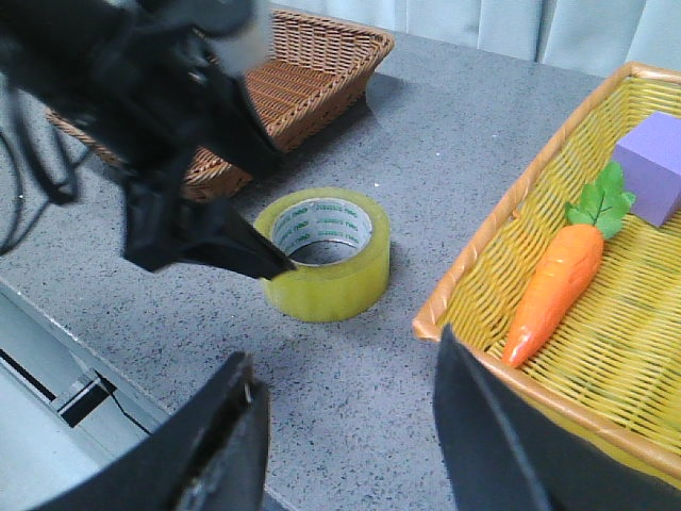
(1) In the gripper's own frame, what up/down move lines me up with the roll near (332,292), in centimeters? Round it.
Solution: down 10cm
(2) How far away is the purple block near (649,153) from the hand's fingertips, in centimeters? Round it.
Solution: 40cm
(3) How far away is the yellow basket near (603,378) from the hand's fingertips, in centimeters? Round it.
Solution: 30cm
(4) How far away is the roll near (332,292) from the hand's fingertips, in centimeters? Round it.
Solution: 27cm
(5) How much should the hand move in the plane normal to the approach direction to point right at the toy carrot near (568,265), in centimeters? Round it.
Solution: right 16cm, then down 8cm
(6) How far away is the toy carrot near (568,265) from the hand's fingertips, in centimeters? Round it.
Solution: 31cm
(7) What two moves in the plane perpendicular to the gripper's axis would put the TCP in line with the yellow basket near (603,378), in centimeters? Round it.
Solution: right 17cm, then down 14cm
